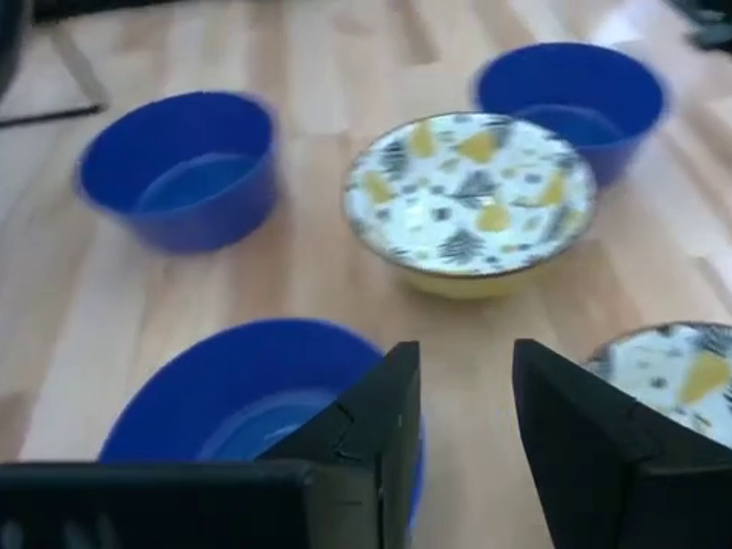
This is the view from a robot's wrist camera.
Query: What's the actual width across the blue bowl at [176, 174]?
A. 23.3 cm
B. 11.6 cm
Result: B. 11.6 cm
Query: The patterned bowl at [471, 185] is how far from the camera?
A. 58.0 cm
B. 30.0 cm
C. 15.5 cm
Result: B. 30.0 cm
